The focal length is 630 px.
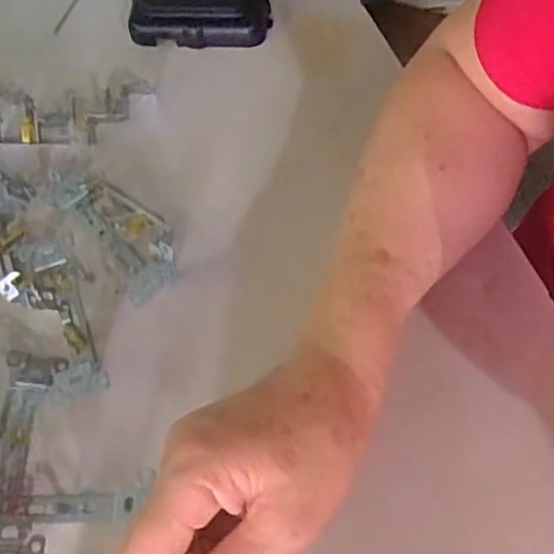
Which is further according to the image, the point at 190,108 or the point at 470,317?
the point at 190,108

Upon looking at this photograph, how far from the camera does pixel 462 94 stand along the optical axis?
0.362 meters

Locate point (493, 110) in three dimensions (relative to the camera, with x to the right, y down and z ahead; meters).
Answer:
(0.130, -0.100, 0.366)

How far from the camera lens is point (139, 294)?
1.251 ft

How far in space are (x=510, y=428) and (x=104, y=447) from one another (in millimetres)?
228

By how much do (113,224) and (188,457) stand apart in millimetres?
194

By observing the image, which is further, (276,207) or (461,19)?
(276,207)

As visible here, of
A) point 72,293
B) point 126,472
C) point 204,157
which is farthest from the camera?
point 204,157

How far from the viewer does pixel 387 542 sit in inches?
13.53

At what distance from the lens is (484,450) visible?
1.166 ft

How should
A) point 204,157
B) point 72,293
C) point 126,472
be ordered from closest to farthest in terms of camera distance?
point 126,472 → point 72,293 → point 204,157

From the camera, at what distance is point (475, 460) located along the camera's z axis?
0.354 m

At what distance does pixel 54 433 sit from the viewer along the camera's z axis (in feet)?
1.220

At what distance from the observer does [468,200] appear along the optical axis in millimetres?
353

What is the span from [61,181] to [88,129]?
2.23 inches

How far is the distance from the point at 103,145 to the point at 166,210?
0.241ft

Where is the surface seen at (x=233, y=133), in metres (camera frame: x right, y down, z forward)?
(-0.032, -0.106, 0.463)

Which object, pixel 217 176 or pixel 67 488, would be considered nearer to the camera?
pixel 67 488

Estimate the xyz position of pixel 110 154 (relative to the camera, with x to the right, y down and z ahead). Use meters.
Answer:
(-0.116, -0.087, 0.452)

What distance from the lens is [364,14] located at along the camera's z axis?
49.3 centimetres

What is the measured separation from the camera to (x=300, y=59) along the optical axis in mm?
488

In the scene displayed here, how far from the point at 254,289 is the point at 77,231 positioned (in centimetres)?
12.4

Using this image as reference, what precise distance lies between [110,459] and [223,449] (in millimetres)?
117
